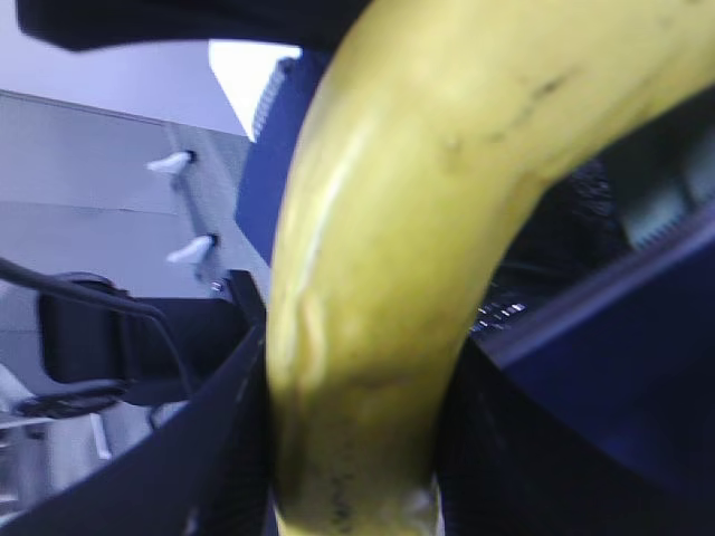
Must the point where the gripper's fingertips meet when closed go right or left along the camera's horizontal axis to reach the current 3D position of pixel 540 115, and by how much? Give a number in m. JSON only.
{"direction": "right", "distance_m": 0.022}

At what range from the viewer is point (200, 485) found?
0.07 m

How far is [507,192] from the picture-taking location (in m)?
0.07

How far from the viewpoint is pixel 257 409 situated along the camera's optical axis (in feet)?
0.31

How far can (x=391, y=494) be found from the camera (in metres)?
0.10

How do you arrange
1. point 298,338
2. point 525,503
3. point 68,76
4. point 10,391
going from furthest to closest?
point 68,76
point 10,391
point 298,338
point 525,503

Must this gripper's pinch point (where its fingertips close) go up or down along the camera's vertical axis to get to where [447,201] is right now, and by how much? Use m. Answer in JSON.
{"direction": "up", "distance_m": 0.031}

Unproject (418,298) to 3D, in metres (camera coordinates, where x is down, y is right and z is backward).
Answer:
(0.007, 0.008, -0.076)

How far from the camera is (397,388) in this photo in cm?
8.3

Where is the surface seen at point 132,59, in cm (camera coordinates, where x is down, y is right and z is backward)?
(-25.1, -30.5, -73.8)

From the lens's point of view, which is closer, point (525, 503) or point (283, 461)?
point (525, 503)

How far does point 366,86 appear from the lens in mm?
68

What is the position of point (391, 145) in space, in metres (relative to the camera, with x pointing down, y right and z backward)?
(-0.013, 0.004, -0.067)

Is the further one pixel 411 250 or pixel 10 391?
pixel 10 391

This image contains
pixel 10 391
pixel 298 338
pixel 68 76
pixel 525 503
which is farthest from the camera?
pixel 68 76

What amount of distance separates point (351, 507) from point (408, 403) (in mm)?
24

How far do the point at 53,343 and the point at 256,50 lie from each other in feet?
1.08

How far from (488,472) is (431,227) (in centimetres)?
3.5

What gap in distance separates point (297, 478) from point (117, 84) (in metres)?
0.79

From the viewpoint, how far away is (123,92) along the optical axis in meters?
0.78

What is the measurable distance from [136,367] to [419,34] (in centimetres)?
41.9

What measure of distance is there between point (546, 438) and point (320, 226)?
0.04 meters

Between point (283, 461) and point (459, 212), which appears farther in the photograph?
point (283, 461)

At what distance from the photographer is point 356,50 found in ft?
0.23

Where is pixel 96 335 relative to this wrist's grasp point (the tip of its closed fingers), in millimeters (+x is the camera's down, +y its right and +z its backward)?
(41, -197, -294)

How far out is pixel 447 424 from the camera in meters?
0.10

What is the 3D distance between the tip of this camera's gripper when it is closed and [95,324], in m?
0.36
